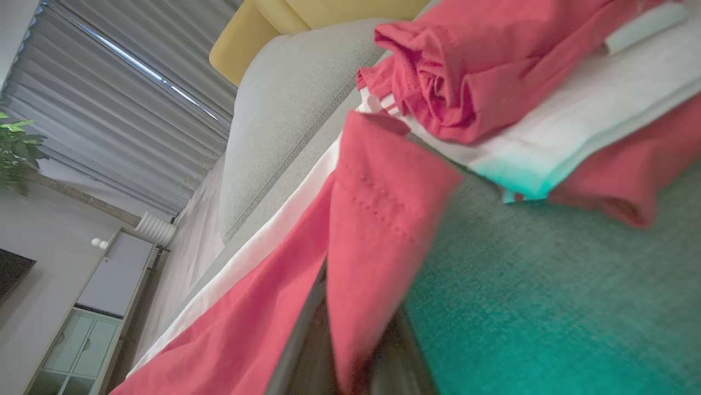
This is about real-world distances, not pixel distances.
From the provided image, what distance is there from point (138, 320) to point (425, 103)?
9.729 feet

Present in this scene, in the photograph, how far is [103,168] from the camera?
3.032 meters

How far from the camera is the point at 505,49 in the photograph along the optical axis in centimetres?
8.9

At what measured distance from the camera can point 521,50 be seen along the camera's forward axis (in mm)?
89

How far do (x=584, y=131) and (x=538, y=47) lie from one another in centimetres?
3.7

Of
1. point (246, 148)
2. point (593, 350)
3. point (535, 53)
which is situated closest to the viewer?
point (593, 350)

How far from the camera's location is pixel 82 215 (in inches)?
101.32

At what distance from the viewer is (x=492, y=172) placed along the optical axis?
98 millimetres

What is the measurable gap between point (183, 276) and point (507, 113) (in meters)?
2.236

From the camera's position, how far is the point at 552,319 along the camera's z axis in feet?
0.256

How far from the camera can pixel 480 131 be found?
93mm

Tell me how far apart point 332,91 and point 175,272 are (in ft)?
7.375

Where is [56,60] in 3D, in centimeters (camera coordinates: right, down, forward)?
(-286.8, -154.2, 243.1)

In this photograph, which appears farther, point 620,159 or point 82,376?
point 82,376

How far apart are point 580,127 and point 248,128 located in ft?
2.332

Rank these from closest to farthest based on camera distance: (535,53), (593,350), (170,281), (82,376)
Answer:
(593,350) < (535,53) < (82,376) < (170,281)

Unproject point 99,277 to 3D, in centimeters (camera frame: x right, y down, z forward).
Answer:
(-192.9, 44.8, 200.2)

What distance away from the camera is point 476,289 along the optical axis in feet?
0.320

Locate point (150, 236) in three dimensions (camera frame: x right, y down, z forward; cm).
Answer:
(-200.3, 17.3, 265.4)

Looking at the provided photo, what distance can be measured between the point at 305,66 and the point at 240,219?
35.6 centimetres

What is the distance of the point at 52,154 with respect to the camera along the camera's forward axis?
2796mm

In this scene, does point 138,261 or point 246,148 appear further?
point 138,261

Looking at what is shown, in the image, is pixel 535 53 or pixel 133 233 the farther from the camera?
pixel 133 233
